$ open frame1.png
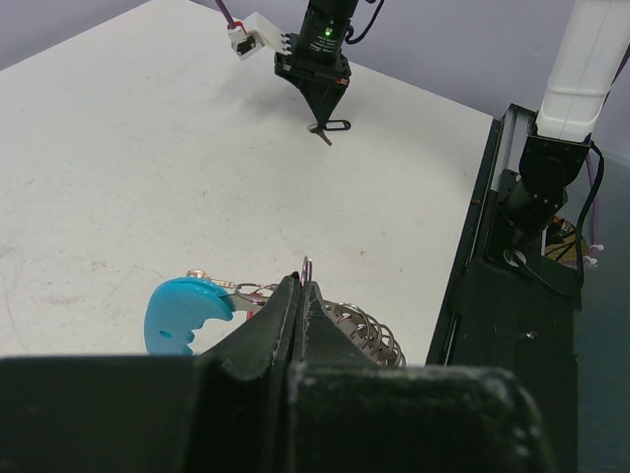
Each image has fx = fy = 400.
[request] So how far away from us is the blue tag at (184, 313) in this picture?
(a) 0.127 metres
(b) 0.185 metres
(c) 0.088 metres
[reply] (b) 0.185 metres
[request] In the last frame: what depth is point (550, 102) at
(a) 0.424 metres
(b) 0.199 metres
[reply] (a) 0.424 metres
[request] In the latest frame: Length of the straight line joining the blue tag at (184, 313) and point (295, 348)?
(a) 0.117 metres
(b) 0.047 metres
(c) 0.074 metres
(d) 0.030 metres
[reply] (a) 0.117 metres
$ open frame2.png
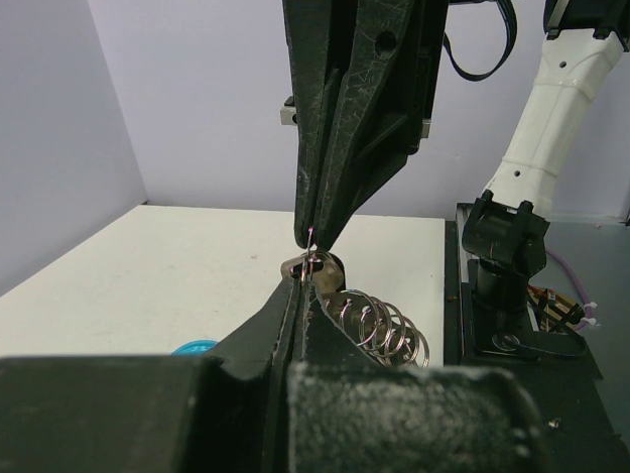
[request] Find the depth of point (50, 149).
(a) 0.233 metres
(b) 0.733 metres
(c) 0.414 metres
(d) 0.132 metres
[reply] (b) 0.733 metres
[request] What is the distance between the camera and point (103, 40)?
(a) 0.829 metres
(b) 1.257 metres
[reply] (a) 0.829 metres
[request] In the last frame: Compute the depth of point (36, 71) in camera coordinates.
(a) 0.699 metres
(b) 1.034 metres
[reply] (a) 0.699 metres
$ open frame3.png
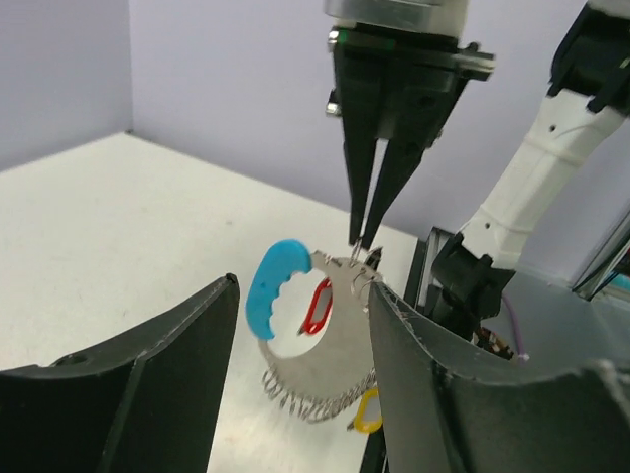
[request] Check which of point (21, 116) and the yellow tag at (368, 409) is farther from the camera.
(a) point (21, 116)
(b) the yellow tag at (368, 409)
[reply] (a) point (21, 116)
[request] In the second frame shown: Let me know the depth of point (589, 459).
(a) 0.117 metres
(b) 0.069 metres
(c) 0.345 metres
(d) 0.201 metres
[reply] (c) 0.345 metres
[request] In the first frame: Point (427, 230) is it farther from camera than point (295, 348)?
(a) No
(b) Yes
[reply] (b) Yes
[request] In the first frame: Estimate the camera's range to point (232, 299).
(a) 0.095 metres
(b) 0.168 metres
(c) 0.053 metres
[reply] (b) 0.168 metres
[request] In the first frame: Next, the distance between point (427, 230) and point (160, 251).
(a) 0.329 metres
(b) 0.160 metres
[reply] (a) 0.329 metres
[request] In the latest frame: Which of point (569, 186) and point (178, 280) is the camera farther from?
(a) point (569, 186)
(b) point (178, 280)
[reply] (a) point (569, 186)
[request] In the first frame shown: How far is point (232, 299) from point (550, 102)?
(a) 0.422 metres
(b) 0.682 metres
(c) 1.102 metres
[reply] (a) 0.422 metres
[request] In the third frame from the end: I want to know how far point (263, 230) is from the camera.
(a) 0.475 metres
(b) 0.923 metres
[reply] (a) 0.475 metres
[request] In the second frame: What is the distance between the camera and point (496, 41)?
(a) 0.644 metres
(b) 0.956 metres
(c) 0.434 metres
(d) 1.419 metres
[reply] (a) 0.644 metres
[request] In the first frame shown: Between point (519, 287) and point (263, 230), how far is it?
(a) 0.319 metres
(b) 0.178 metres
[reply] (a) 0.319 metres
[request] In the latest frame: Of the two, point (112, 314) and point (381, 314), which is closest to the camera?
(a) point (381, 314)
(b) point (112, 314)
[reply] (a) point (381, 314)
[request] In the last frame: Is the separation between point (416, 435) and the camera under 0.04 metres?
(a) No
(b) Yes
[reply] (a) No
